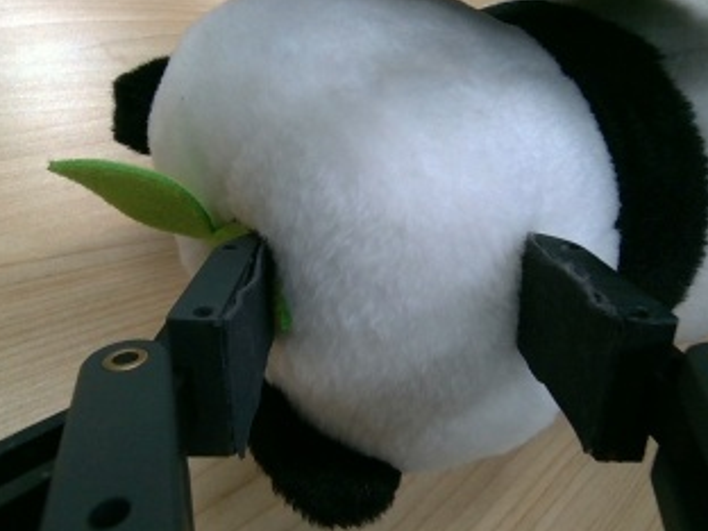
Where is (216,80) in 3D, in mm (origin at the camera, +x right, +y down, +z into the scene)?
(-32, -43, 114)

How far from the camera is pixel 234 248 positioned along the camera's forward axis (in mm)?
92

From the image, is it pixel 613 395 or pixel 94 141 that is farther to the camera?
pixel 94 141

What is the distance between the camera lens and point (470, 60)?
11.2 centimetres

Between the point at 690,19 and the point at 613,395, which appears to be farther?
the point at 690,19

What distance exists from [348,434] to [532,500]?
9.6cm

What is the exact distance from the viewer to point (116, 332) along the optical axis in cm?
15.5

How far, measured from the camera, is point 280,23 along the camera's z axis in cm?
11.4

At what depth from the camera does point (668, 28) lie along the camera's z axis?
119mm

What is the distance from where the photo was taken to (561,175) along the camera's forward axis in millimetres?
110

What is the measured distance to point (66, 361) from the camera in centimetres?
14.4

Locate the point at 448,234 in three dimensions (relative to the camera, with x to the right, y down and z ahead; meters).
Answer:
(0.019, -0.006, 0.102)

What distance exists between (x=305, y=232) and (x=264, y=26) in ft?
0.171

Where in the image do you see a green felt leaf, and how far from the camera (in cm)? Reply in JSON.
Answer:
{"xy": [137, 196], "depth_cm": 10.4}

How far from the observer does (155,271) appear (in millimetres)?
173

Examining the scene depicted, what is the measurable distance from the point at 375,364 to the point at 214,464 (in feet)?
0.224

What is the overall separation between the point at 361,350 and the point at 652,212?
77 millimetres
